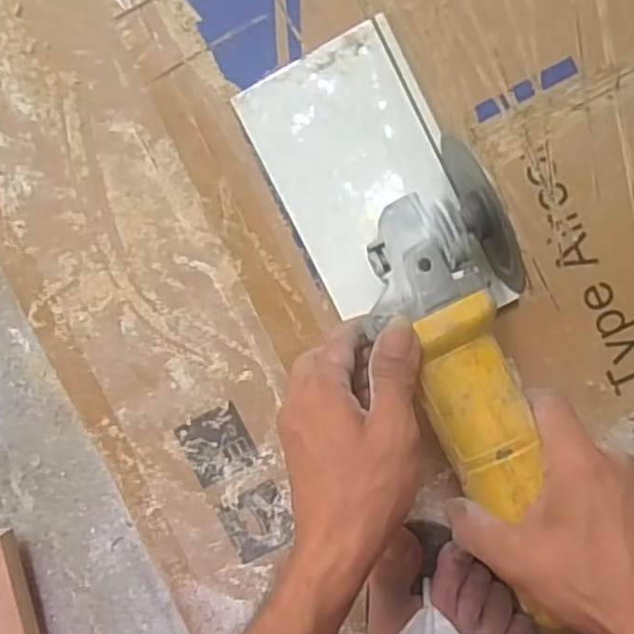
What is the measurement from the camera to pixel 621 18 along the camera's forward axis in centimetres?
45.3

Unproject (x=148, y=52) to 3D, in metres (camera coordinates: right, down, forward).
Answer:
(-0.112, -0.174, 0.471)

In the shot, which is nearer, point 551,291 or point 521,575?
point 521,575

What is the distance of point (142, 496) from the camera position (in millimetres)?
478

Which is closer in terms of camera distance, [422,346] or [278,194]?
[422,346]

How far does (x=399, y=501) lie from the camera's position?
338 mm

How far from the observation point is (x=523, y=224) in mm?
459

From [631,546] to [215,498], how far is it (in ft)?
0.881

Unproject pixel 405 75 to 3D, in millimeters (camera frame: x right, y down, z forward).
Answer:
(55, -151, 453)

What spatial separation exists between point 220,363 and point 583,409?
0.247 metres

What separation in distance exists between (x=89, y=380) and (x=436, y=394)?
247 millimetres

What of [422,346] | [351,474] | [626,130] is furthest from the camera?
[626,130]

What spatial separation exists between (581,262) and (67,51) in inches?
14.50

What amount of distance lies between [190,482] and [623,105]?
14.84 inches

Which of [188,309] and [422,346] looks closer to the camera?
[422,346]

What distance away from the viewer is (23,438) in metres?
0.502

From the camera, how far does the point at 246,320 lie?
0.472m

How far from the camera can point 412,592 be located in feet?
1.459

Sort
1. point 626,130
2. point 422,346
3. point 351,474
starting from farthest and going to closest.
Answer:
point 626,130 → point 422,346 → point 351,474

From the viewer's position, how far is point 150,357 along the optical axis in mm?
478

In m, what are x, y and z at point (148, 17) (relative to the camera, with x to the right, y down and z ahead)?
(-0.111, -0.195, 0.469)

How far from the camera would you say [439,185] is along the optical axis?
45.2 cm

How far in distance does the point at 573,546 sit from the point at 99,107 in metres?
0.399
